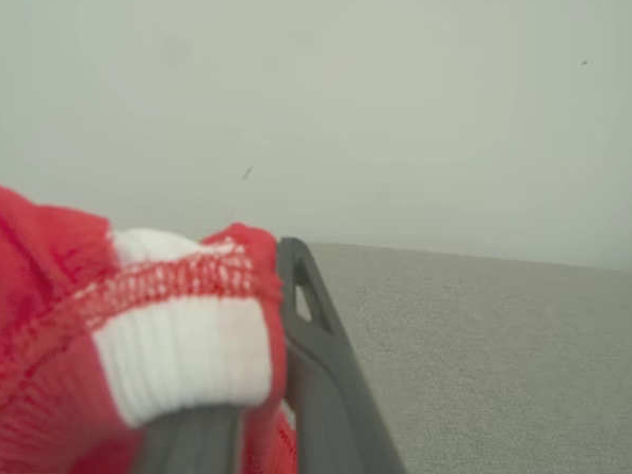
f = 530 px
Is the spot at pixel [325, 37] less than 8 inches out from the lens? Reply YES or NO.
NO
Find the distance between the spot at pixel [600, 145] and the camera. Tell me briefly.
About 22.9 inches from the camera.
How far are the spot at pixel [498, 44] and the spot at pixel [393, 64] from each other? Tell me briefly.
I get 4.1 inches.
